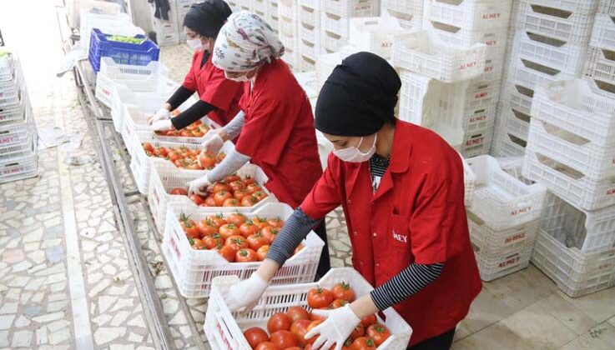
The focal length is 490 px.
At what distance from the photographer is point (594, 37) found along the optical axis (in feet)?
11.0

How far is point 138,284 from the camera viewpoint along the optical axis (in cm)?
296

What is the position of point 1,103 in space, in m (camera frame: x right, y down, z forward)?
(-2.94, -0.68, 4.70)

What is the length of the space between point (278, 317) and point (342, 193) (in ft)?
1.71

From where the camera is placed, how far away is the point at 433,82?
392cm

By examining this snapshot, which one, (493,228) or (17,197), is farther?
(17,197)

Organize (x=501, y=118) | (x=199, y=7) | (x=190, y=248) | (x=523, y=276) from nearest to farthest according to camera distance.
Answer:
(x=190, y=248) → (x=199, y=7) → (x=523, y=276) → (x=501, y=118)

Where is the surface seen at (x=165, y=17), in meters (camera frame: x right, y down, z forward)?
(-2.76, -3.08, 9.52)

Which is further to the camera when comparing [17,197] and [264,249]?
[17,197]

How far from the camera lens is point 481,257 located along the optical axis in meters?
3.57

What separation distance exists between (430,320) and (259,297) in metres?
0.67

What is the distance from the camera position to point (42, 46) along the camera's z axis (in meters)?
9.77

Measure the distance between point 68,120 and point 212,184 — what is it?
445cm

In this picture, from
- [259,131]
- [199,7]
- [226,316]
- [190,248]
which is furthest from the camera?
[199,7]

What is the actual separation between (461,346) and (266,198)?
5.11 ft

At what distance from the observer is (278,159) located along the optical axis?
2.64 meters

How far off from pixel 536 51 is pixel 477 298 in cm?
199

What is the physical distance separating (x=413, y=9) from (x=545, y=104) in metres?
1.81

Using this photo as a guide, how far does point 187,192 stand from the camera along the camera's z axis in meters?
2.84

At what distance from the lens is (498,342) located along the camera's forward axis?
3.05 metres

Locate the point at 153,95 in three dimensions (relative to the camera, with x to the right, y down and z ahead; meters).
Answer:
(-1.31, -0.68, 4.19)

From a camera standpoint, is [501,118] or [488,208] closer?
[488,208]

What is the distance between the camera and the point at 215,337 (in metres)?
1.82
